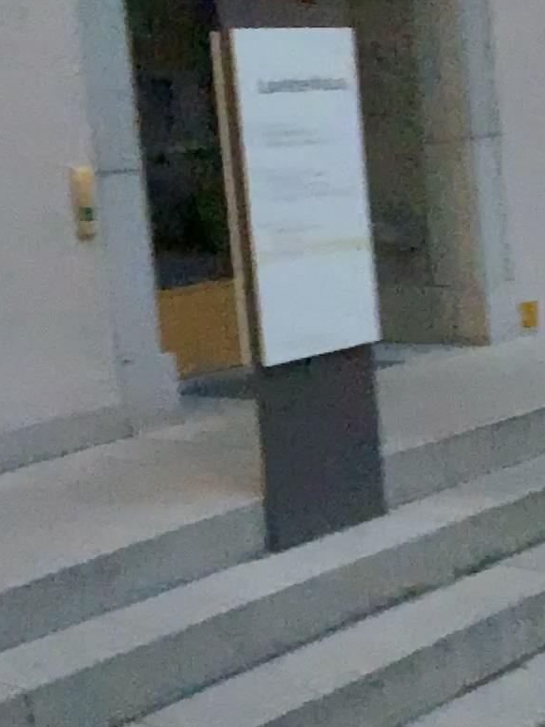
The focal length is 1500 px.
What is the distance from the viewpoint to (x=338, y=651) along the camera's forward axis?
12.9 ft

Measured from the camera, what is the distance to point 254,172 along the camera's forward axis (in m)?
4.22

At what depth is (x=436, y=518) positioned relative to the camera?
4456mm

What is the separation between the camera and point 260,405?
14.2 feet

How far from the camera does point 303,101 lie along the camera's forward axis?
14.2ft

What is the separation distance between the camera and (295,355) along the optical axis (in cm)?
433

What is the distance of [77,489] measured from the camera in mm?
4633

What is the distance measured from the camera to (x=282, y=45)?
4269mm
